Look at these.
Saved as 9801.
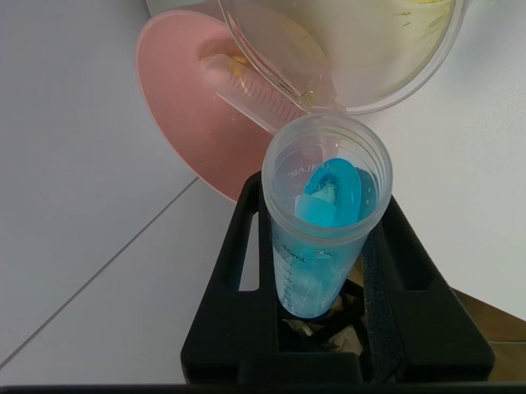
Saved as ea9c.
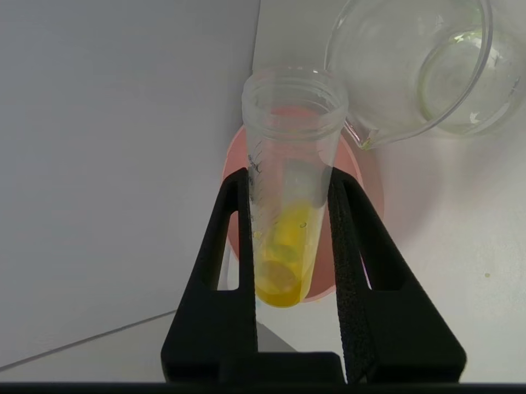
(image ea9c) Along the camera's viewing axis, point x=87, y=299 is 33.0 cm out.
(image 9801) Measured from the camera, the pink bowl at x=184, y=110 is 28.2 cm away.
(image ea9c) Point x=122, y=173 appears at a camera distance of 32.0 cm.
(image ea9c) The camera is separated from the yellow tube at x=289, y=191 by 11.4 cm.
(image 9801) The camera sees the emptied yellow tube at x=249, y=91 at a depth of 24.8 cm.
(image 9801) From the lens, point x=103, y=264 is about 37.6 cm away.
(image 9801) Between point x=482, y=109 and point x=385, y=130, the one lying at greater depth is point x=385, y=130.
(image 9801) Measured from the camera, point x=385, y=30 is 20.3 cm away.
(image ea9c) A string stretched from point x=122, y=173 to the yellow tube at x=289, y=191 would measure 24.8 cm.
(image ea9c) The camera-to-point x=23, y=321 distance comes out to 29.6 cm.
